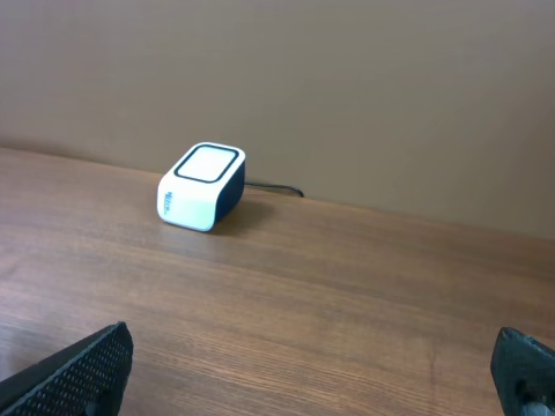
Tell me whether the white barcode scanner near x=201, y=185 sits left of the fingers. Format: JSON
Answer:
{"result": true}
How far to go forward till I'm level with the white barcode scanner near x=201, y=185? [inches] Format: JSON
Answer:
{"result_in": 15.4}
